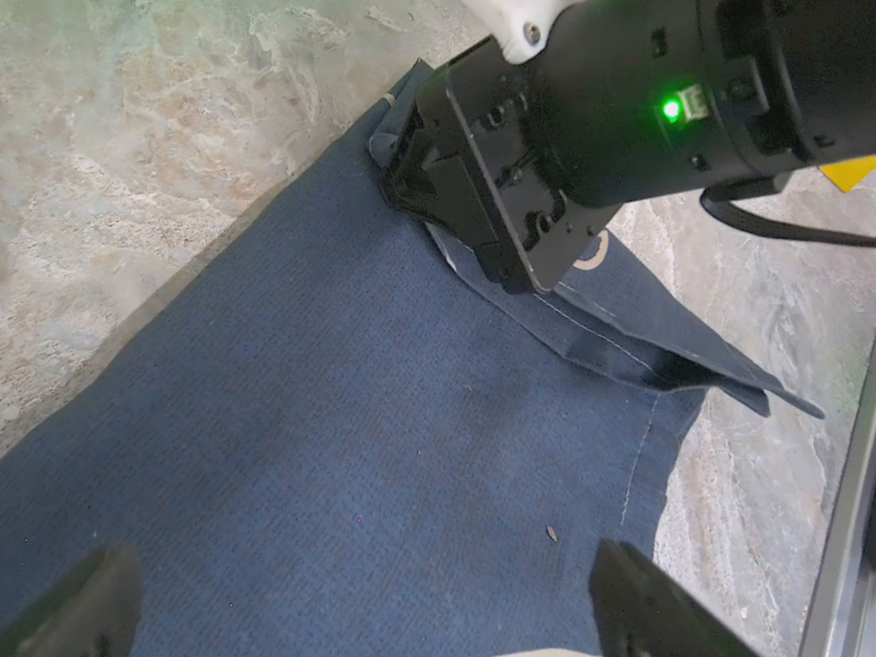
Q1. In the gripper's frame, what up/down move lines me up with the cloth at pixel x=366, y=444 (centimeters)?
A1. down by 7.1 cm

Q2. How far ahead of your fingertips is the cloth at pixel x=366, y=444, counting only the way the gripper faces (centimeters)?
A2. 9.2 cm

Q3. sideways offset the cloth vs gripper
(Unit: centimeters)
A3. left by 0.3 cm

